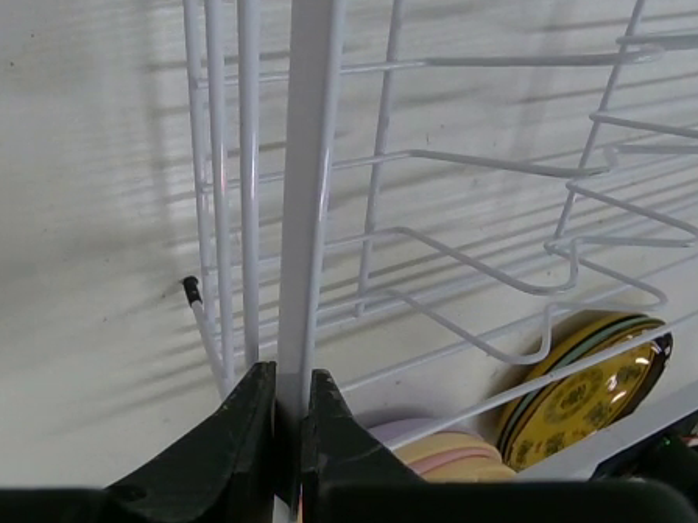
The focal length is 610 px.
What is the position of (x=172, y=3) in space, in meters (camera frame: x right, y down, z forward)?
(-0.050, -0.072, 0.175)

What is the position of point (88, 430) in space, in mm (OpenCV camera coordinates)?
(-108, 70, 241)

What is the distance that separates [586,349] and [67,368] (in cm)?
31.3

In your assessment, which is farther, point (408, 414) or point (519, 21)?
point (408, 414)

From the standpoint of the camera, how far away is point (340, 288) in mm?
277

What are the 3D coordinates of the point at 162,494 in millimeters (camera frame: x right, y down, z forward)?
(-22, 28, 70)

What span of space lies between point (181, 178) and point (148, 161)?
0.01 meters

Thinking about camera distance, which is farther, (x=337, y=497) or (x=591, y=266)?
(x=591, y=266)

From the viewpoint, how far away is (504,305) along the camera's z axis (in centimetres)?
35.9

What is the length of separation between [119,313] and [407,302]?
0.14m

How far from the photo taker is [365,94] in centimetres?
22.7

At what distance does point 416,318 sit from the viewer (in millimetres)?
321

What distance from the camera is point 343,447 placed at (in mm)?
90

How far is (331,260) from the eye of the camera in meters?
0.26

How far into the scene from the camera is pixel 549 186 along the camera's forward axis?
31.8cm

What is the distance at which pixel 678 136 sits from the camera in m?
0.34

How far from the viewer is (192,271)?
0.23 meters

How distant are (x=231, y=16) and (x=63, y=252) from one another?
0.09m

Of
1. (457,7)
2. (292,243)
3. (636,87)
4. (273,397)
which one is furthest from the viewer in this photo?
(636,87)

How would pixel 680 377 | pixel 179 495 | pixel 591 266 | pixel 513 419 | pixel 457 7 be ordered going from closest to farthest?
pixel 179 495
pixel 457 7
pixel 591 266
pixel 513 419
pixel 680 377

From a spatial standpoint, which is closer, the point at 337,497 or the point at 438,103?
the point at 337,497

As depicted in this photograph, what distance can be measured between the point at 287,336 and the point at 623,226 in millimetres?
326
